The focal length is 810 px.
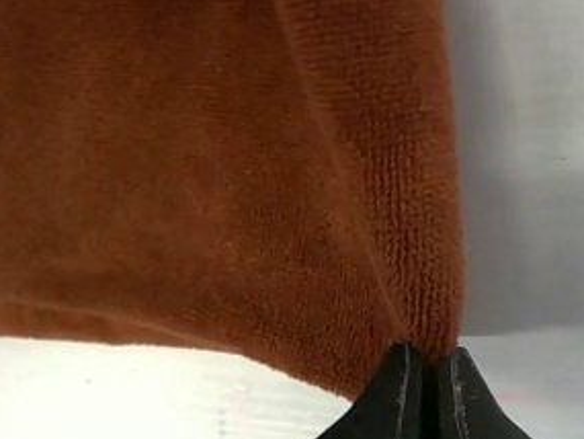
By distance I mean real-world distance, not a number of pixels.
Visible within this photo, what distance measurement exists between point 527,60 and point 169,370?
12.4 cm

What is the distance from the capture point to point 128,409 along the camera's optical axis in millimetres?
229

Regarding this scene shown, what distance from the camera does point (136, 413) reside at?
228 mm

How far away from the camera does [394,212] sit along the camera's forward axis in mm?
149

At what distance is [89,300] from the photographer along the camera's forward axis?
21.8 cm

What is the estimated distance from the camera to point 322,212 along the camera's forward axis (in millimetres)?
177

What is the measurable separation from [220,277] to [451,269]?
0.220ft

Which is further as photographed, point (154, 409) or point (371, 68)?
point (154, 409)

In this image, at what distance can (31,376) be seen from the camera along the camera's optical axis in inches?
9.58

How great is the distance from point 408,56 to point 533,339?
6.5cm

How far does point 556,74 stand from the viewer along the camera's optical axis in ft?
0.480

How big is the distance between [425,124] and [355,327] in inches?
2.04

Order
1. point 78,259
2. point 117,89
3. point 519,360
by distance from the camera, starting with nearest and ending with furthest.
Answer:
point 519,360 → point 117,89 → point 78,259

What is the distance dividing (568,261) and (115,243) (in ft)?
0.367

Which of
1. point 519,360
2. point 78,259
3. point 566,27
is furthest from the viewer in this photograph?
point 78,259

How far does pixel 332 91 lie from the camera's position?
0.153m

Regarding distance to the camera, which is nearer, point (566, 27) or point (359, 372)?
point (566, 27)

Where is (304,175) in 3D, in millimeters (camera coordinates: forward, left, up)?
(178, -3, 9)

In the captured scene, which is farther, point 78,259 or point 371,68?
point 78,259

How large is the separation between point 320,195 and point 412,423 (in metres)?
0.078

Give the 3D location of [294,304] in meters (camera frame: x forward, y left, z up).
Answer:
(0.187, -0.001, -0.020)

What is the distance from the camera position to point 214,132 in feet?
0.615

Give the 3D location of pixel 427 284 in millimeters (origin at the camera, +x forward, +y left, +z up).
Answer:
(148, -25, -12)
